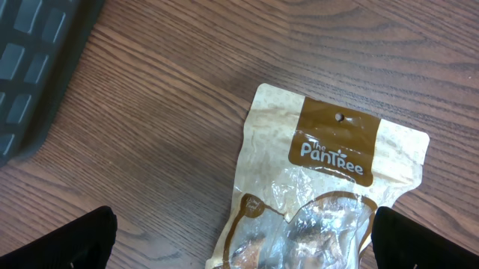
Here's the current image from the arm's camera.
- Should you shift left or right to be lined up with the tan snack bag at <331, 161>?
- For the tan snack bag at <331, 161>, it's right.
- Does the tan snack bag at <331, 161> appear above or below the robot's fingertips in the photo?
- The tan snack bag at <331, 161> appears above the robot's fingertips in the photo.
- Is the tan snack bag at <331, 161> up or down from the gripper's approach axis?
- The gripper should go down.
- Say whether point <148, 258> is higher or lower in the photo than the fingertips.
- Point <148, 258> is lower in the photo.
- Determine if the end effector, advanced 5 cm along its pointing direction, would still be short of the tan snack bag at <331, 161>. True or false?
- true
